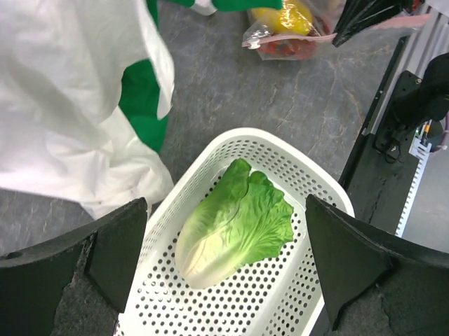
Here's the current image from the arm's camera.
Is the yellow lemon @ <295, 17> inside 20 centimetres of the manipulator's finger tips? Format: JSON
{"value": false}

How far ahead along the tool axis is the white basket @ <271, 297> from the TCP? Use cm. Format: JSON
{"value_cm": 3.5}

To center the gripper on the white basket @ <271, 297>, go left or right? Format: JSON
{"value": "right"}

